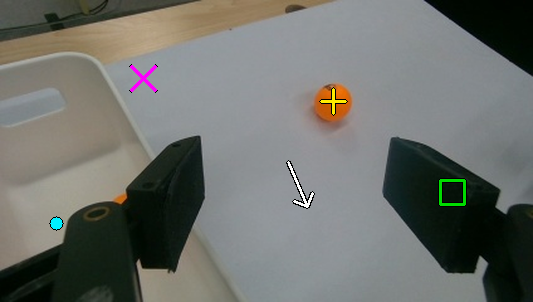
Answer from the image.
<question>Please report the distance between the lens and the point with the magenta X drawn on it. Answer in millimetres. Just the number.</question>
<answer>298</answer>
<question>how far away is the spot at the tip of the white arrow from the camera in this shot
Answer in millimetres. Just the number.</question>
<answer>252</answer>
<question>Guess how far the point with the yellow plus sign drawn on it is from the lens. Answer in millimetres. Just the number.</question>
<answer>285</answer>
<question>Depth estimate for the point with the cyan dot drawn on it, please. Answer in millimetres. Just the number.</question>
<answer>204</answer>
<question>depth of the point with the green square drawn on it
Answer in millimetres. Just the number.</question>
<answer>71</answer>
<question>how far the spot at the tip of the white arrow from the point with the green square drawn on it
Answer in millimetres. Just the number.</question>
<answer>186</answer>
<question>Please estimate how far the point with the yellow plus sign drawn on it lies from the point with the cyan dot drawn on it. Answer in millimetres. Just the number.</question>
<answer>265</answer>
